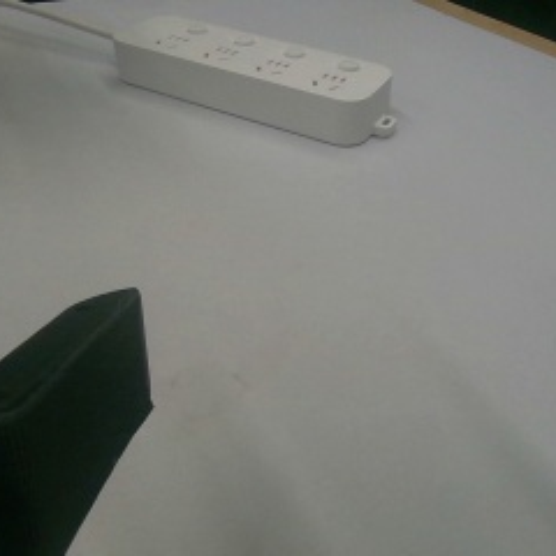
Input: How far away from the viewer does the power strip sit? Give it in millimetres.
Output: 308 millimeters
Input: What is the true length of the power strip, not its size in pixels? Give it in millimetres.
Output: 198 millimeters
